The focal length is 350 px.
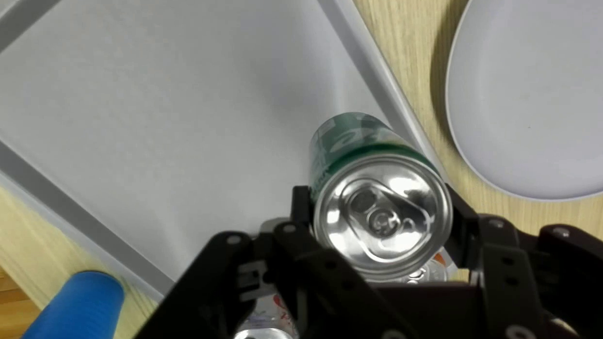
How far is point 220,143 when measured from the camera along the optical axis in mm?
298

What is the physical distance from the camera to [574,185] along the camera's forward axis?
13.33 inches

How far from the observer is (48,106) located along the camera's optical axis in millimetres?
274

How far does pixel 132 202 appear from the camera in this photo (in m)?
0.319

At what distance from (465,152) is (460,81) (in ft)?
0.203

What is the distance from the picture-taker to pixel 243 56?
26.6cm

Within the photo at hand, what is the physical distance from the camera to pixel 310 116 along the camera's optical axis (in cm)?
29.2

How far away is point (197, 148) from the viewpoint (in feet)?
0.979

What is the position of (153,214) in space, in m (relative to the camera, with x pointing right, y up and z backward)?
(-0.136, -0.041, -0.327)

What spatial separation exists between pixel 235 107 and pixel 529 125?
0.257 metres

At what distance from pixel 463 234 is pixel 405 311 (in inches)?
2.46

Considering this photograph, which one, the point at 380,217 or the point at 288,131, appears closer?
the point at 380,217

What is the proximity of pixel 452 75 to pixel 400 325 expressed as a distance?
250mm

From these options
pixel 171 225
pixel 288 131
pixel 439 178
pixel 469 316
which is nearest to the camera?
pixel 469 316

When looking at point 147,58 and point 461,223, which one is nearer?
point 461,223

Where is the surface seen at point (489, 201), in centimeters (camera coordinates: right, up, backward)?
(18.7, -3.1, -35.0)

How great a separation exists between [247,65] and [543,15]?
0.229m

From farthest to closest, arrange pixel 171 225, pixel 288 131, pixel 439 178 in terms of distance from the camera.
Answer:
pixel 171 225, pixel 288 131, pixel 439 178

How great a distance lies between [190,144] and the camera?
0.973 ft

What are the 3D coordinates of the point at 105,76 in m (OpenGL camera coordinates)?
(-0.146, 0.069, -0.266)

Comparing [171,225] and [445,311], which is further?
[171,225]

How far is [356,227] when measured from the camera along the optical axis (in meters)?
0.142

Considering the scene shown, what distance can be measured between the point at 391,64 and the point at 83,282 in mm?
345
